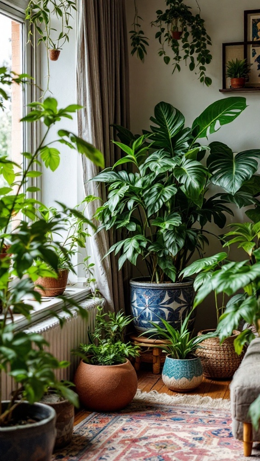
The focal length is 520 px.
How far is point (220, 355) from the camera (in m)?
3.10
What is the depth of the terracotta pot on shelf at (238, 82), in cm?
350.1
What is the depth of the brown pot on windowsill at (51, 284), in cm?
281.4
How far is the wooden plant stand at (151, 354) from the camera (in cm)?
326.2
